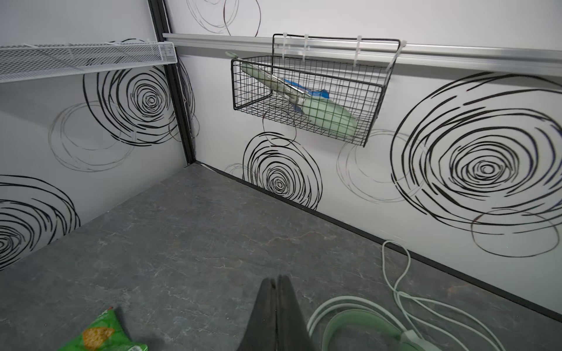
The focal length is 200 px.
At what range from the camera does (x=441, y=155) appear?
415mm

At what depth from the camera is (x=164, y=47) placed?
1.943 feet

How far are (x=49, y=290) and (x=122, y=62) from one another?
52.5cm

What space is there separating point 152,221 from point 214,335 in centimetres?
35.2

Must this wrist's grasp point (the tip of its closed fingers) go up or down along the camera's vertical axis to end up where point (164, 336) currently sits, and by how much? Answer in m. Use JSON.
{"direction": "down", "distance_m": 0.222}

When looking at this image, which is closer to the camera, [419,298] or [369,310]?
[369,310]

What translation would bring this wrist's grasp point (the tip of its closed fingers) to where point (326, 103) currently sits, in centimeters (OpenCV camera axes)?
(8.8, -16.4, 23.8)

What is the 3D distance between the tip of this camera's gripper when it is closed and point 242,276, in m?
0.394

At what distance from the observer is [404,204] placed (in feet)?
1.635

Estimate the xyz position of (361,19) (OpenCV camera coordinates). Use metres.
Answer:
(0.168, -0.283, 0.381)

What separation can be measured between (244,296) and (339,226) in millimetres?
330

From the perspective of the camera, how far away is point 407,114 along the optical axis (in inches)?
16.39

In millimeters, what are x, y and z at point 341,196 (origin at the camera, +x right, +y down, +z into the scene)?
(200, 62, 585)

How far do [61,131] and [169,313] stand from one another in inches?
20.29

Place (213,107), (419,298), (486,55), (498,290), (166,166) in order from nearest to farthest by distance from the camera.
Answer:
(486,55), (419,298), (498,290), (213,107), (166,166)

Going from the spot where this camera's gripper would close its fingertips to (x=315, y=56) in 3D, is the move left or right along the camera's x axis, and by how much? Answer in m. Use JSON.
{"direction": "right", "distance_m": 0.087}

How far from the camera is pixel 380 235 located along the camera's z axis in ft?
1.844

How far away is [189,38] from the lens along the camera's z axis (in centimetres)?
57.6

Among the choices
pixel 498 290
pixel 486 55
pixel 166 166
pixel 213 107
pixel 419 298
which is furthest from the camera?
pixel 166 166

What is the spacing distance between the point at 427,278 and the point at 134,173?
0.912 m

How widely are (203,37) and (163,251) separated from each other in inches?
21.71

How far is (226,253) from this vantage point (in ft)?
1.605

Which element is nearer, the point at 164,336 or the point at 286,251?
the point at 164,336

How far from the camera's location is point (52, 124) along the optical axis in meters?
0.492

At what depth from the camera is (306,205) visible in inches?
26.29

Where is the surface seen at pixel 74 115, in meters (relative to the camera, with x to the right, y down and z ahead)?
(-0.533, -0.149, 0.521)

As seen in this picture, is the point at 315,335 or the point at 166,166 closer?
the point at 315,335
